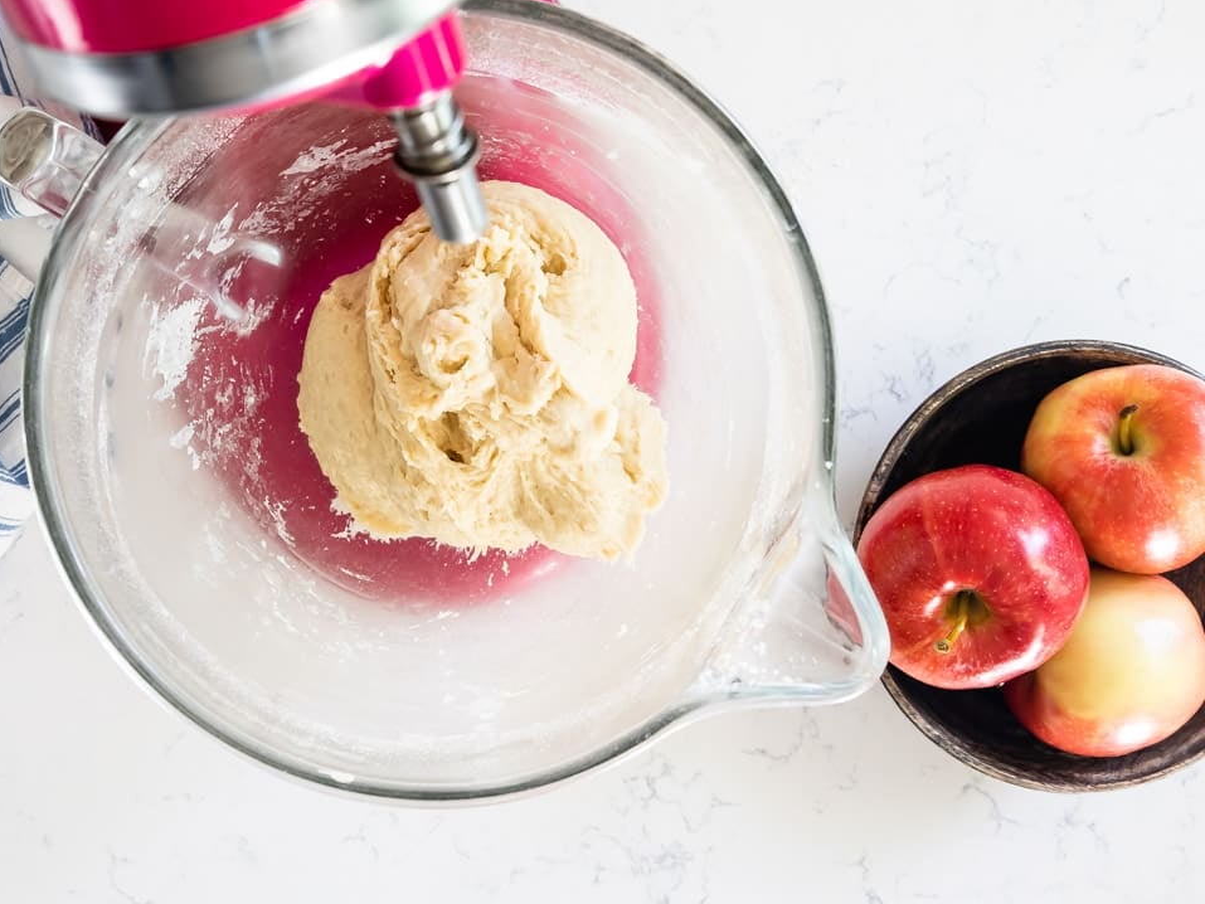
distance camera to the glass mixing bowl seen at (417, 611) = 570 mm
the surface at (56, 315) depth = 521 mm
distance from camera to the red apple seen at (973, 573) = 573 mm
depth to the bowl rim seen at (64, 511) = 522 mm
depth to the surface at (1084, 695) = 583 mm
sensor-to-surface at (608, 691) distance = 549 mm
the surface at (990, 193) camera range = 626 mm
